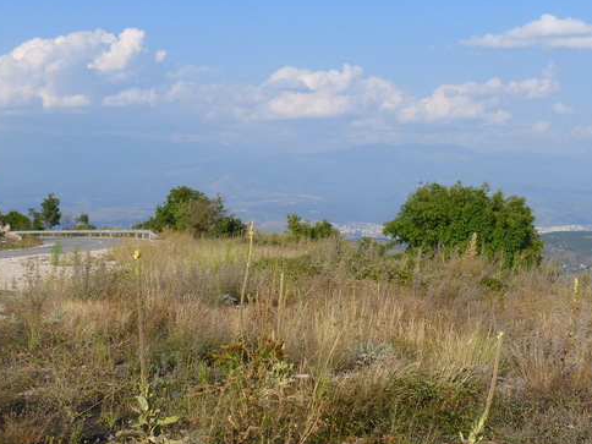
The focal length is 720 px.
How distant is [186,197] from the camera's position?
2606 centimetres

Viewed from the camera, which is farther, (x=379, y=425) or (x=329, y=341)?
(x=329, y=341)

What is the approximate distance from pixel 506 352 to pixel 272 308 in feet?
7.41

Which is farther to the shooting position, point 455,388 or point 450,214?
point 450,214

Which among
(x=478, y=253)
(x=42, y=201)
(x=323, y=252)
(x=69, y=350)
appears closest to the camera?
(x=69, y=350)

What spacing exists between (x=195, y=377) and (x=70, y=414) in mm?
1119

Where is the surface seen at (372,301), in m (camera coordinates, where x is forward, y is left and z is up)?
(8.27, -0.87, -0.91)

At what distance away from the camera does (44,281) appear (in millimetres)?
10140

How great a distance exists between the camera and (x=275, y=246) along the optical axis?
1646 centimetres

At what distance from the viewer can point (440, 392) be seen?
554 centimetres

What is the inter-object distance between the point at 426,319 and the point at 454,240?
8318 millimetres

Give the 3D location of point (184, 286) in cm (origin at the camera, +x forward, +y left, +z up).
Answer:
(872, 135, -79)

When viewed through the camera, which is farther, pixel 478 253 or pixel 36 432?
pixel 478 253

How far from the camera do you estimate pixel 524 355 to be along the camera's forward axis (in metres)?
6.56

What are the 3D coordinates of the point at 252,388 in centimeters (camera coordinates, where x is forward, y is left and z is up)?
(478, 29, -110)

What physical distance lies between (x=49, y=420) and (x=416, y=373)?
278 cm

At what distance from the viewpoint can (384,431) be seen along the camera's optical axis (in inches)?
191

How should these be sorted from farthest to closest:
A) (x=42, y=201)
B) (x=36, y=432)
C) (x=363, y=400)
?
(x=42, y=201), (x=363, y=400), (x=36, y=432)

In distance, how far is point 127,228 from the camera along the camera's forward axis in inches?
1088

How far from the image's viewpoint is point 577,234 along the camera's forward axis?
2133 inches

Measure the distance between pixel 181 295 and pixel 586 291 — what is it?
4894 mm

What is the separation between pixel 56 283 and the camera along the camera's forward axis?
926cm

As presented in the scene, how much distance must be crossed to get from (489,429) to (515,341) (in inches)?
84.1
